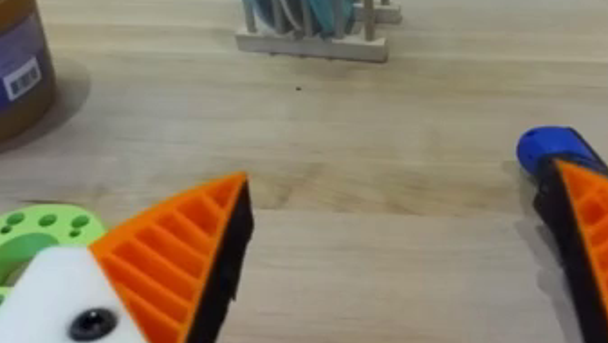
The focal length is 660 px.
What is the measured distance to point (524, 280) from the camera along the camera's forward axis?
35.4 centimetres

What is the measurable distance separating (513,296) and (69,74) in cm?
39.5

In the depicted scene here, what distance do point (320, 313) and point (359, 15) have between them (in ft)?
0.968

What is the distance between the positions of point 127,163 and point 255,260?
0.132 m

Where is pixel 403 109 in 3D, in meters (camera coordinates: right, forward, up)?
(0.074, 0.483, 0.046)

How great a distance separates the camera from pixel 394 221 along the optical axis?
0.398 meters

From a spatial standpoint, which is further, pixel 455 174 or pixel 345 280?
pixel 455 174

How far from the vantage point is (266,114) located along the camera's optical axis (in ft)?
1.618

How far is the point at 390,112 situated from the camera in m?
0.483

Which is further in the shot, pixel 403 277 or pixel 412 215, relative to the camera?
pixel 412 215

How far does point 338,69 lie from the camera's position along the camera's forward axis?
1.744 ft

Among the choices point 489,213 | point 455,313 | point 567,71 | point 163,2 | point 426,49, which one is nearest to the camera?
point 455,313

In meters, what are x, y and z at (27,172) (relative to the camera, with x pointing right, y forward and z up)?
(-0.181, 0.464, 0.000)

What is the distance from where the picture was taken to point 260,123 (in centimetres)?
48.4

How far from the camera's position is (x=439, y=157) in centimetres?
43.9

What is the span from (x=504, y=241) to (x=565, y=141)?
7.2 cm

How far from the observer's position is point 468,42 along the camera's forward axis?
54.8 cm
